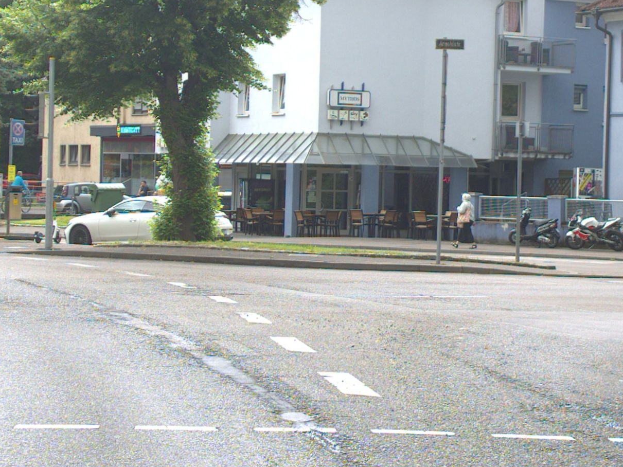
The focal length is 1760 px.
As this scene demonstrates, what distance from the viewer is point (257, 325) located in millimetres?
18306

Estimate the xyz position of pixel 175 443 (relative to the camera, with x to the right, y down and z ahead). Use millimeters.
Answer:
(-767, 1174, 9943)

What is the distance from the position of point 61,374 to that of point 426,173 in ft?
156

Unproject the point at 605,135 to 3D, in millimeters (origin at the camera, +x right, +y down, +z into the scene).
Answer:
(10227, -3390, 61455)

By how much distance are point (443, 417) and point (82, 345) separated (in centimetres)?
508

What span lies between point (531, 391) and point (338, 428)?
2840 mm

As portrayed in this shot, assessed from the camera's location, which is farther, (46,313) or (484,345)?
(46,313)

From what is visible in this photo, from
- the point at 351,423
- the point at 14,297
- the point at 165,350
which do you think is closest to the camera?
the point at 351,423

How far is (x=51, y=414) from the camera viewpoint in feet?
36.5

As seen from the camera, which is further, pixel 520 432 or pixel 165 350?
pixel 165 350

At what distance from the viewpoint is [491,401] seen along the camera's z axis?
41.1 feet

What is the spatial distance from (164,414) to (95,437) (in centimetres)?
105

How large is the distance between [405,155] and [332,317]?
3792cm

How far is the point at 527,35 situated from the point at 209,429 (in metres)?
50.8

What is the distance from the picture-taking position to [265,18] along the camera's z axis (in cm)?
3858

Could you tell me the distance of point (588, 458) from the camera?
10011 millimetres

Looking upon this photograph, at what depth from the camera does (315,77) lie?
57543 mm

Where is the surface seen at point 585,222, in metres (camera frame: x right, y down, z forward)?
(7.57, -0.29, 48.72)

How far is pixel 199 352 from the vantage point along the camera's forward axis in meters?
15.5

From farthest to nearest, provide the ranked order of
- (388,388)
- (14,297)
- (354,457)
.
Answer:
(14,297) > (388,388) > (354,457)

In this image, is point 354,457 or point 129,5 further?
point 129,5

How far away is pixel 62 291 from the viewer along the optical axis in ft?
74.5

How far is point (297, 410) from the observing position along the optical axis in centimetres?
1160
